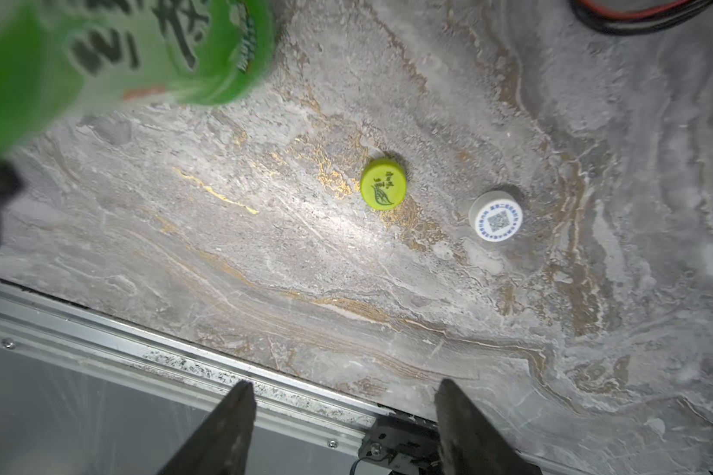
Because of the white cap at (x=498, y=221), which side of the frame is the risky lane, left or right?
right

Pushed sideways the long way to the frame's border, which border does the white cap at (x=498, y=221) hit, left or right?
left

